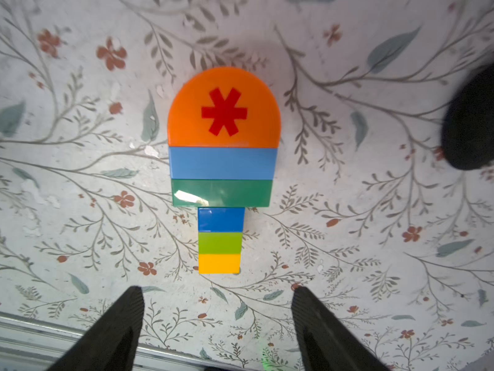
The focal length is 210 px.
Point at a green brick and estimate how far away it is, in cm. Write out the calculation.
Position in the image: (224, 194)
Edge pixels: (172, 192), (270, 194)
Apparent size = √((270 − 172)² + (194 − 192)²) = 98 px
True size ≈ 5.9 cm
Distance from the camera = focal length × true size ÷ apparent size = 210 × 5.9 ÷ 98 = 12.6 cm
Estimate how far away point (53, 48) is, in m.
0.124
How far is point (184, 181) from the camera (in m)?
0.122
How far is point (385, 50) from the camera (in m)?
0.129
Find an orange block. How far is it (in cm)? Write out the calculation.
Position in the image: (255, 132)
Edge pixels: (171, 106), (278, 108)
Apparent size = √((278 − 171)² + (108 − 106)²) = 107 px
True size ≈ 5.6 cm
Distance from the camera = focal length × true size ÷ apparent size = 210 × 5.6 ÷ 107 = 11.0 cm
